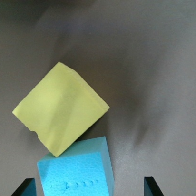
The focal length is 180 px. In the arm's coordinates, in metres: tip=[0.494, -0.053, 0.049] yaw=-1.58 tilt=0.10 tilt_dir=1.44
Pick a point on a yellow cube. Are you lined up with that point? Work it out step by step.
Yellow cube: pixel (61, 114)
Going straight down, the gripper lands at: (90, 182)
Gap right in the picture ≈ -0.024 m
Gap up in the picture ≈ 0.060 m
Picture right, in the arm's axes = (cos(yaw), sin(yaw)) = (cos(-1.58), sin(-1.58)) = (-0.009, -1.000)
Picture up, in the arm's axes = (-sin(yaw), cos(yaw)) = (1.000, -0.009)
Move = gap right × picture right + gap up × picture up = -0.024 × (-0.009, -1.000) + 0.060 × (1.000, -0.009) = (0.060, 0.023) m
Goal = tip + move = (0.494, -0.053) + (0.060, 0.023) = (0.554, -0.030) m
Length of the move = √(0.060² + 0.023²) = 0.064 m
Lined up (within 0.02 m)? 0.064 ≥ 0.02, so no
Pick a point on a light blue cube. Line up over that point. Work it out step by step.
Light blue cube: pixel (77, 185)
Going straight down, the gripper lands at: (90, 182)
Gap right in the picture ≈ -0.011 m
Gap up in the picture ≈ -0.003 m
Picture right, in the arm's axes = (cos(yaw), sin(yaw)) = (cos(-1.58), sin(-1.58)) = (-0.009, -1.000)
Picture up, in the arm's axes = (-sin(yaw), cos(yaw)) = (1.000, -0.009)
Move = gap right × picture right + gap up × picture up = -0.011 × (-0.009, -1.000) + (-0.003) × (1.000, -0.009) = (-0.003, 0.011) m
Goal = tip + move = (0.494, -0.053) + (-0.003, 0.011) = (0.491, -0.042) m
Length of the move = √((-0.003)² + 0.011²) = 0.011 m
Lined up before moving (within 0.02 m)? 0.011 < 0.02, so yes
